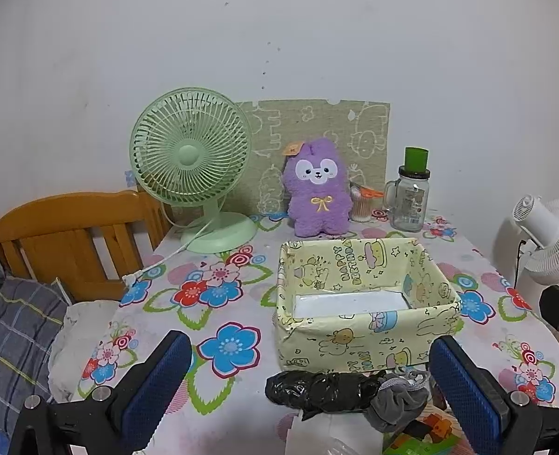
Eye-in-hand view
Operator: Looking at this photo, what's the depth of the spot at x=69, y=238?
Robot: 72.3 cm.
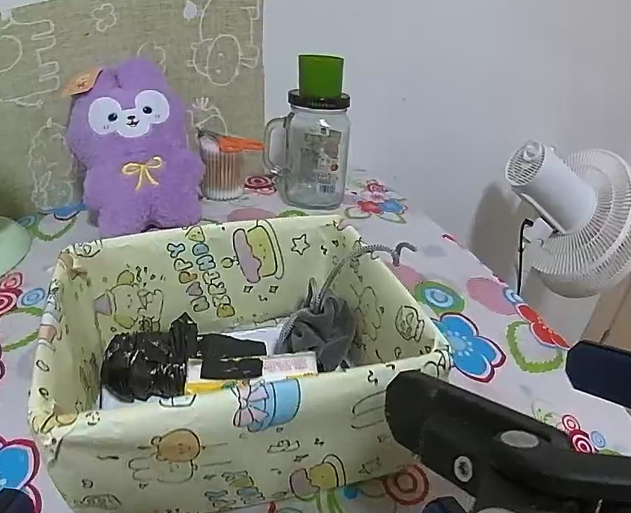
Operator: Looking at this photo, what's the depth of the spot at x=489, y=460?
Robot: 6.9 cm.
